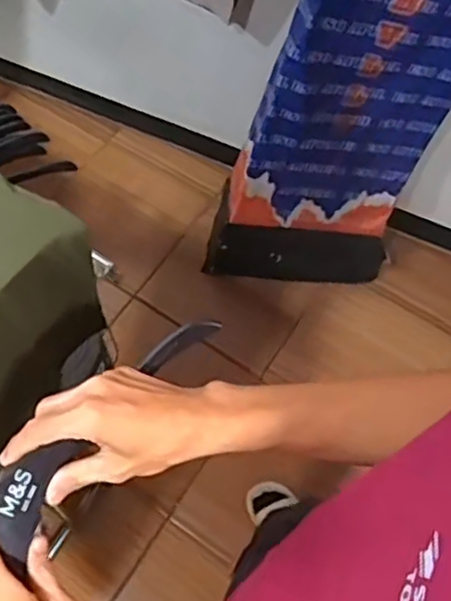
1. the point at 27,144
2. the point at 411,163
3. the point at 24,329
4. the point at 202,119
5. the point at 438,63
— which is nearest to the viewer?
the point at 24,329

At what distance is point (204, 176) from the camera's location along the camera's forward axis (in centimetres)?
186.8

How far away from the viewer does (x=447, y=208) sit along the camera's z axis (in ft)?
5.472

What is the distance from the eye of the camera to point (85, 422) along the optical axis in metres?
0.479

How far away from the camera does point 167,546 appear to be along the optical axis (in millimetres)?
1429

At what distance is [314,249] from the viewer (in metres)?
1.639

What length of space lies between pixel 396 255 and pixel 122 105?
2.985 ft

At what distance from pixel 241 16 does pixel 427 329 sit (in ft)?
2.944

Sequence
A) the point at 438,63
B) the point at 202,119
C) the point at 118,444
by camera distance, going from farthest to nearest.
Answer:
1. the point at 202,119
2. the point at 438,63
3. the point at 118,444

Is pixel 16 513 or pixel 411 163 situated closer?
pixel 16 513

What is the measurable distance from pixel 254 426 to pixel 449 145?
4.091 feet

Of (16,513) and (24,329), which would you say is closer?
(16,513)

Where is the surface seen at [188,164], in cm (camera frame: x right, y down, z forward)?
(-11.1, -40.5, 187.0)

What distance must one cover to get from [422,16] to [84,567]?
127.7 cm

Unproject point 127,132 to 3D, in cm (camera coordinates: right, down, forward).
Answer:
(-29.7, -51.1, 189.6)

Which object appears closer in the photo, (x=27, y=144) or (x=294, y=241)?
(x=27, y=144)

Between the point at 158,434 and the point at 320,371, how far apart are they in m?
1.204

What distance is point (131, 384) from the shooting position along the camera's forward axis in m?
0.507

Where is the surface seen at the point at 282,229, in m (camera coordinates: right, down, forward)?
(0.140, -0.178, 1.597)

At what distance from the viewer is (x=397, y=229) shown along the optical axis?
175.8 centimetres

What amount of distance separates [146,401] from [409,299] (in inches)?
51.36

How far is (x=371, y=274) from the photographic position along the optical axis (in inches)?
66.63

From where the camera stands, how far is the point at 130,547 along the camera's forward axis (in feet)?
4.621
